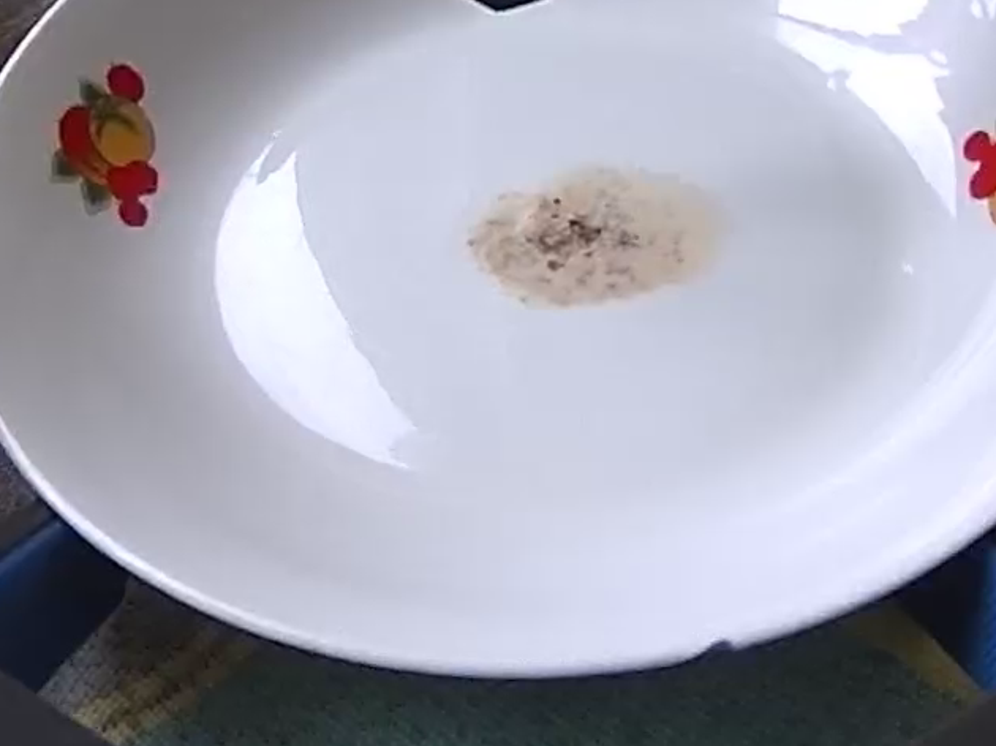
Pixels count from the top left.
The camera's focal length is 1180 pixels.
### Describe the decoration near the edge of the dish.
red and yellow fruit with green leaves

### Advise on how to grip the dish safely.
hold the rim away from the chips

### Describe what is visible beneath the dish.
a greenish, yellowish woven-looking cloth

